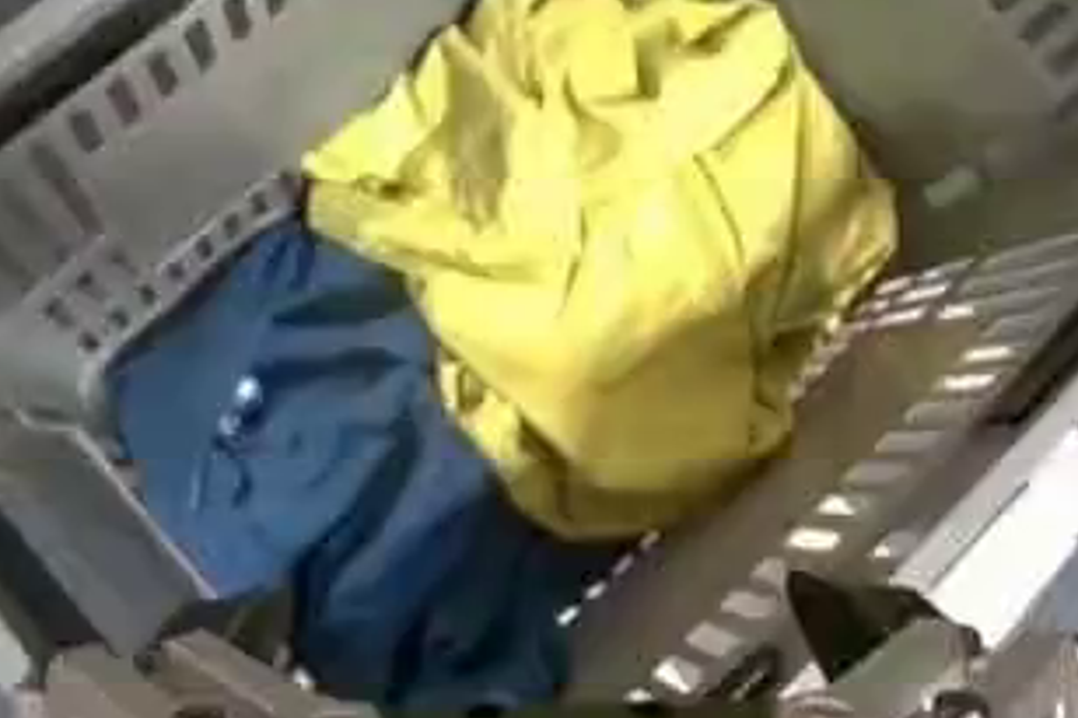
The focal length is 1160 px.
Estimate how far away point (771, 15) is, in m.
0.524
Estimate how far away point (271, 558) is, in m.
0.466
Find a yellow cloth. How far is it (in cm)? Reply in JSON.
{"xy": [617, 194], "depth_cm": 48.0}
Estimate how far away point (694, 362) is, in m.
0.483
